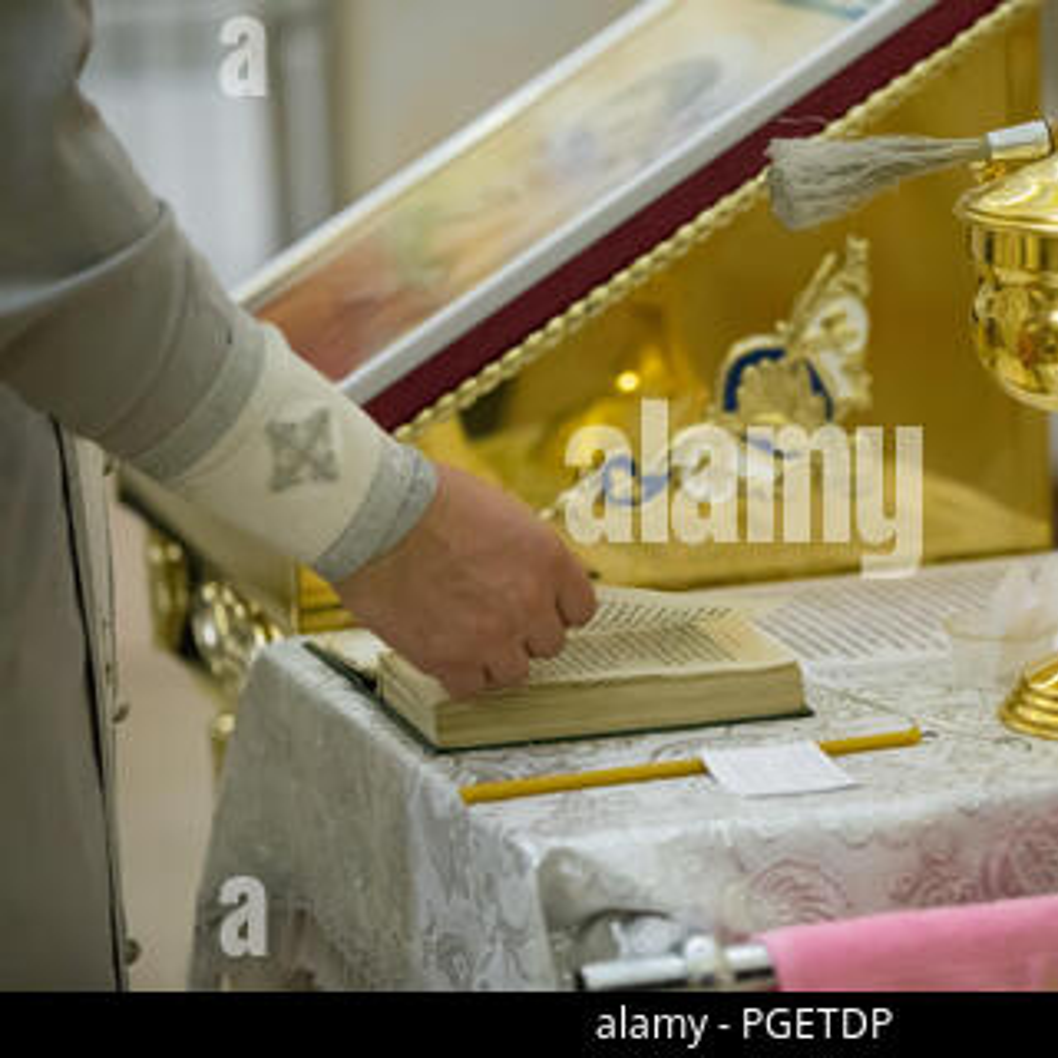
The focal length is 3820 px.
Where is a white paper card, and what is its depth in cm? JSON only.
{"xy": [775, 768], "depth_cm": 166.6}
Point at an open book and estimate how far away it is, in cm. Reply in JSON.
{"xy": [616, 679], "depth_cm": 171.8}
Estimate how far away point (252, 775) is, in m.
1.910
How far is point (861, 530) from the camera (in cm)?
208.5
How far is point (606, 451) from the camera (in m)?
2.021
